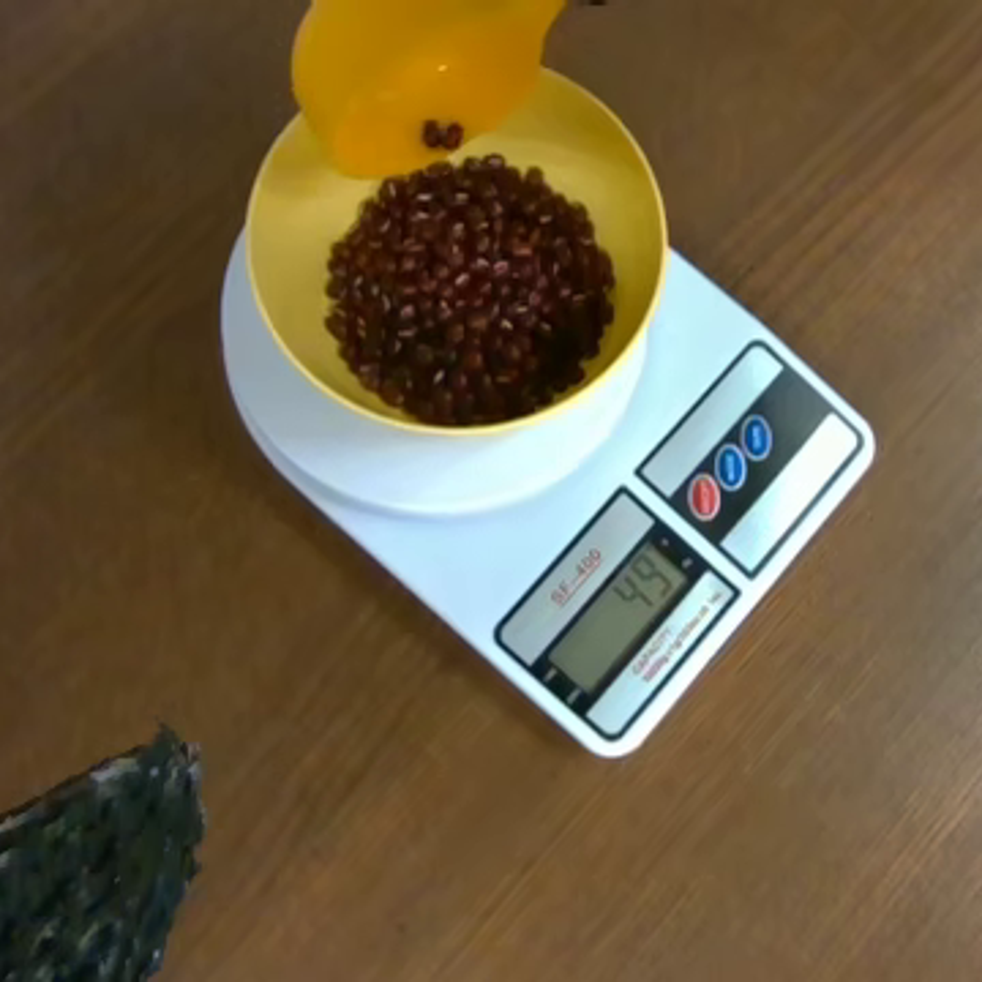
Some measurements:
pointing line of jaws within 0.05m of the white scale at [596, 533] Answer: No.
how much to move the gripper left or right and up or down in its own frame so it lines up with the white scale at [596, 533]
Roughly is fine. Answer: Left 0.01m / down 0.07m.
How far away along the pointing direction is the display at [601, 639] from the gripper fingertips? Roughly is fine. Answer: 0.18m.
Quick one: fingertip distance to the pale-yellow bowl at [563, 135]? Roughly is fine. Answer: 0.24m.
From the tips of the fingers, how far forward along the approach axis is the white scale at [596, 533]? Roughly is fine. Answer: 0.20m.
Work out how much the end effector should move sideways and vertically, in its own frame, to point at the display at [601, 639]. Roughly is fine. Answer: Left 0.01m / down 0.10m.
